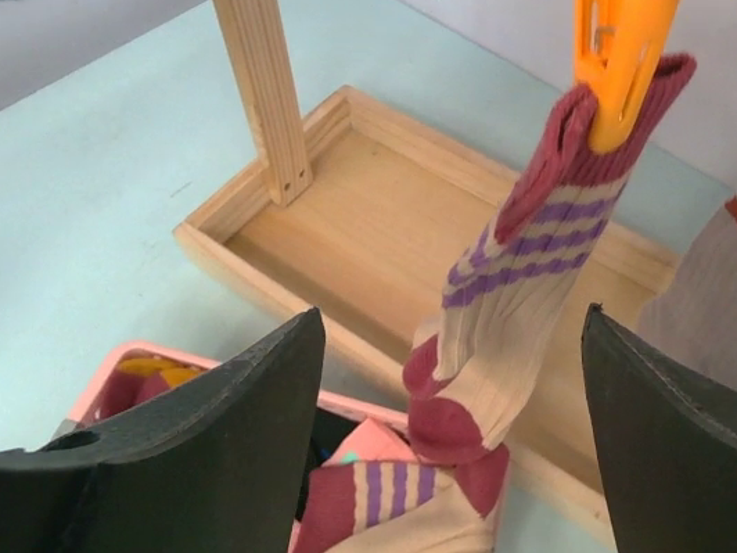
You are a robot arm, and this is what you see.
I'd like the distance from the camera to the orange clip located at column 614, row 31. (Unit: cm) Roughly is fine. About 14cm from the camera.
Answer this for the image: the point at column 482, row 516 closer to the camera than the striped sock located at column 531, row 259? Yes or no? no
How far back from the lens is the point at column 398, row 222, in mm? 593mm or so.
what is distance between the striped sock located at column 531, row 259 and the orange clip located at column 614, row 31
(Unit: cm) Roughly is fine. It comes to 9cm.
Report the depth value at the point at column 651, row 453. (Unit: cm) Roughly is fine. Estimated at 9cm.
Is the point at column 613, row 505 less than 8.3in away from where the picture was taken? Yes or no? yes
